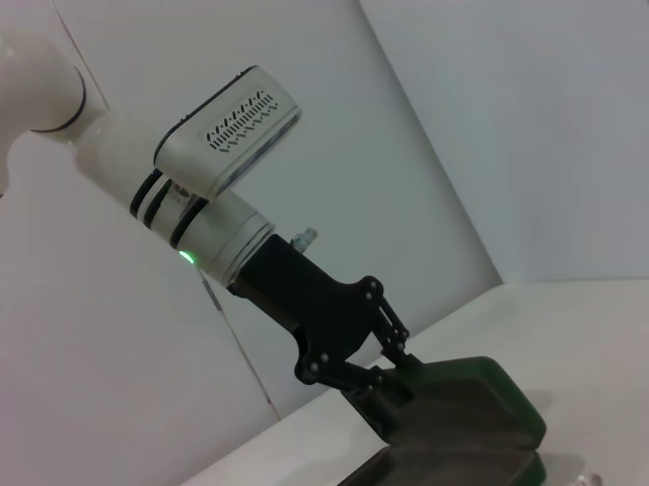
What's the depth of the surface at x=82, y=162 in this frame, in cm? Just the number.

44.5

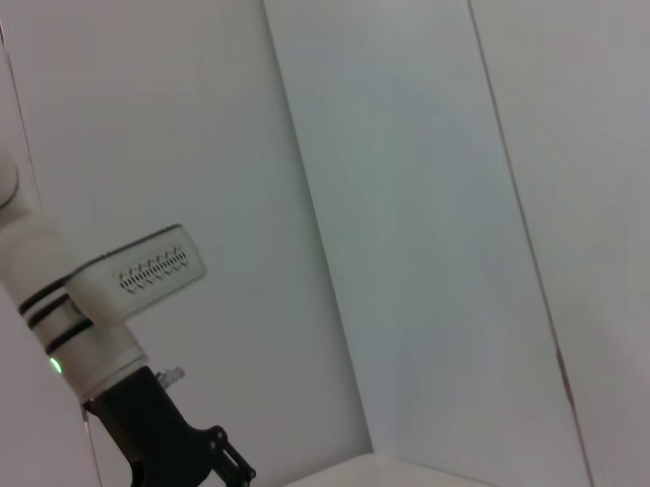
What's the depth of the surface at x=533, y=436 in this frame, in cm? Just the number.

64.4

